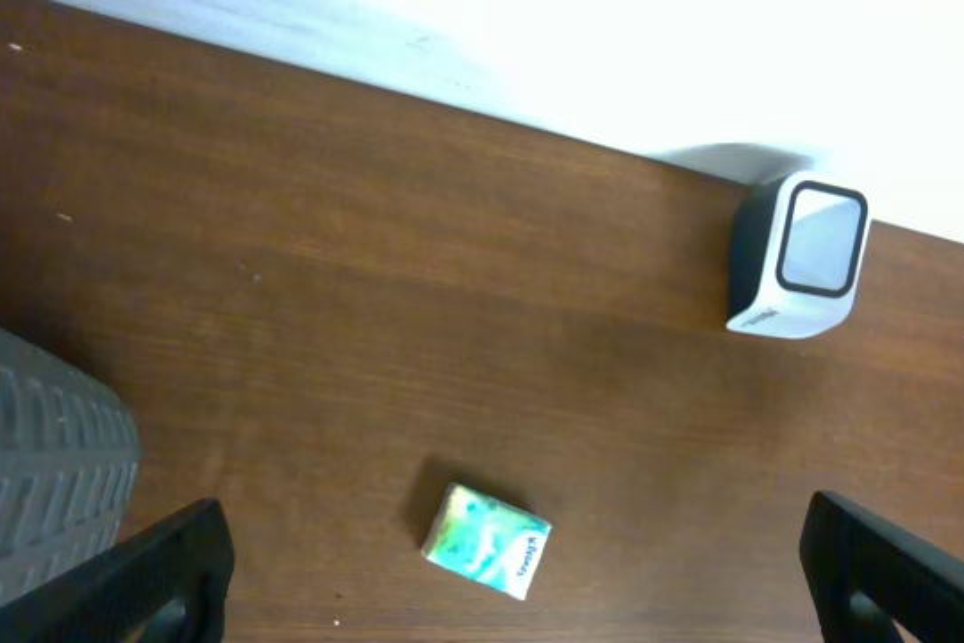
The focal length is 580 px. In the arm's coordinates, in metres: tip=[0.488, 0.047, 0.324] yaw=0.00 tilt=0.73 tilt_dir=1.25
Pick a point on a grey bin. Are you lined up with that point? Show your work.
Grey bin: at (41, 425)
Going straight down, the gripper lands at: (392, 471)
Gap right in the image ≈ -0.144 m
Gap up in the image ≈ 0.021 m
Image right, in the arm's axes = (cos(yaw), sin(yaw)) = (cos(0.00), sin(0.00)) = (1.000, 0.000)
Image up, in the arm's axes = (-sin(yaw), cos(yaw)) = (0.000, 1.000)
Move = gap right × image right + gap up × image up = -0.144 × (1.000, 0.000) + 0.021 × (0.000, 1.000) = (-0.144, 0.021) m
Goal = tip + move = (0.488, 0.047) + (-0.144, 0.021) = (0.344, 0.068) m
Length of the move = √((-0.144)² + 0.021²) = 0.146 m
Lined up (within 0.02 m)? 0.146 ≥ 0.02, so no
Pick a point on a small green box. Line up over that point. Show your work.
Small green box: at (486, 542)
Going straight down, the gripper lands at: (392, 471)
Gap right in the image ≈ 0.062 m
Gap up in the image ≈ -0.044 m
Image right, in the arm's axes = (cos(yaw), sin(yaw)) = (cos(0.00), sin(0.00)) = (1.000, 0.000)
Image up, in the arm's axes = (-sin(yaw), cos(yaw)) = (0.000, 1.000)
Move = gap right × image right + gap up × image up = 0.062 × (1.000, 0.000) + (-0.044) × (0.000, 1.000) = (0.062, -0.044) m
Goal = tip + move = (0.488, 0.047) + (0.062, -0.044) = (0.550, 0.003) m
Length of the move = √(0.062² + (-0.044)²) = 0.076 m
Lined up already (within 0.02 m)? 0.076 ≥ 0.02, so no
